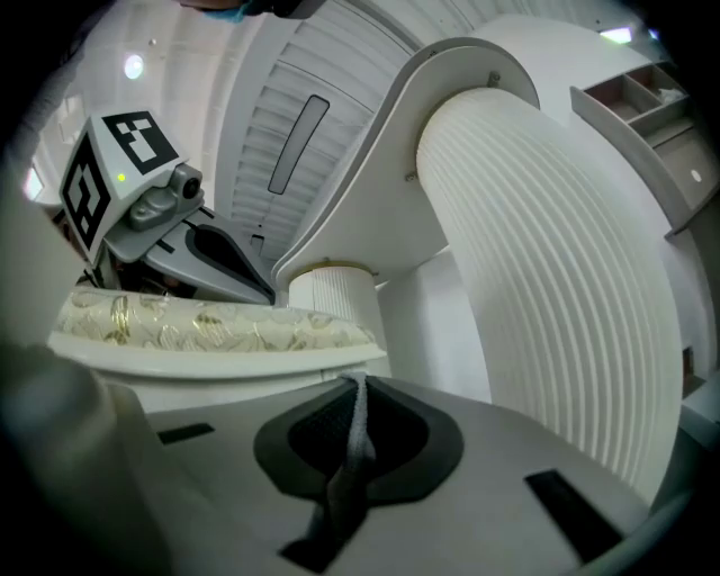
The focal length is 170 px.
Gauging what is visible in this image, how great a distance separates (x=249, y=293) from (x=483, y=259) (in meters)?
0.245

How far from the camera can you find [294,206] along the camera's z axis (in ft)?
8.229

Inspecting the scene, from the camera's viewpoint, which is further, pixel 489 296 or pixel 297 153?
pixel 297 153

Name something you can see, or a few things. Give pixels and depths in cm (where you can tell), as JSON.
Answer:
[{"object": "seat", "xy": [214, 327], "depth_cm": 7.0}, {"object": "cloth", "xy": [358, 440]}]

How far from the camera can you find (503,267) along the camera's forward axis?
0.481ft

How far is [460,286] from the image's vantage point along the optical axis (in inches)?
25.02

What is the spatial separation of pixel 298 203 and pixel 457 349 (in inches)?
112.54

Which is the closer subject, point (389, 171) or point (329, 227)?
point (389, 171)

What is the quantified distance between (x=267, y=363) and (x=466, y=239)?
0.249m

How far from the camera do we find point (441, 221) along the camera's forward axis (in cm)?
26.6

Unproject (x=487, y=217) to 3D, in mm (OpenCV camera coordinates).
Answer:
(140, -82, 156)

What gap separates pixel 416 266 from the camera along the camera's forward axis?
80.9cm

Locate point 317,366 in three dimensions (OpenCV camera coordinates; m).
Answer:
(-0.027, 0.045, 0.096)

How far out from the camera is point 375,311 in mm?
692

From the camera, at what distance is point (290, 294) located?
2.306ft

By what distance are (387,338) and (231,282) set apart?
0.891 m

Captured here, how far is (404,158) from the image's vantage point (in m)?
0.292

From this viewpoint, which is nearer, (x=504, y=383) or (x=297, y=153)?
(x=504, y=383)
